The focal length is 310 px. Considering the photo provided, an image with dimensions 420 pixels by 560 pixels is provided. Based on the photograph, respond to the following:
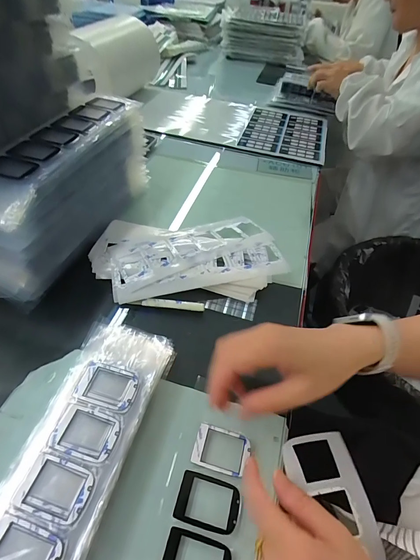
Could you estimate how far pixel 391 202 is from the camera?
85.3 centimetres

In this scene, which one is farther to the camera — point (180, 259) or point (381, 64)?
point (381, 64)

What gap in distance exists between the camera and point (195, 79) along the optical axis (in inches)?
54.23

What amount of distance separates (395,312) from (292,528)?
36.96 inches

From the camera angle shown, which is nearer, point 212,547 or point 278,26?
point 212,547

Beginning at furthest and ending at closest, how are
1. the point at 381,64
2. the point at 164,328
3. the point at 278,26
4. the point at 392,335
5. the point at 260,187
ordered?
1. the point at 278,26
2. the point at 381,64
3. the point at 260,187
4. the point at 164,328
5. the point at 392,335

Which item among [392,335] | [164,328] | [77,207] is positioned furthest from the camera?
[77,207]

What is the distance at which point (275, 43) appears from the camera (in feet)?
4.217

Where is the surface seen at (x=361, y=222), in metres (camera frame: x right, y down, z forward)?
(0.443, -0.169, 0.910)

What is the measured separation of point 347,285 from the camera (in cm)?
74.5

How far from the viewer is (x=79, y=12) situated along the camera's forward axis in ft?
4.417

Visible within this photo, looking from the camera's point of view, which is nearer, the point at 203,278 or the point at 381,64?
the point at 203,278

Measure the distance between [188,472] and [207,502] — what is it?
0.027 metres

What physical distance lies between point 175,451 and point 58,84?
50.4 centimetres

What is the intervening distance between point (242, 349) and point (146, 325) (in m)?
0.165

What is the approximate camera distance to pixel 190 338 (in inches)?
14.77

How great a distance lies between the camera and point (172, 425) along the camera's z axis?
0.303 metres

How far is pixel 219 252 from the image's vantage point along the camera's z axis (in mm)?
439

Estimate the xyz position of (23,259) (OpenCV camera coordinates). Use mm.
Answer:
(-208, -23, 347)

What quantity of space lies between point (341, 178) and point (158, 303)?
1.024 m

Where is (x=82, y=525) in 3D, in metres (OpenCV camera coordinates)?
(-0.090, 0.173, 0.220)

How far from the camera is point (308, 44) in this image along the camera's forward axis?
62.79 inches

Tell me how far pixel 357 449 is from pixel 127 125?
0.601m
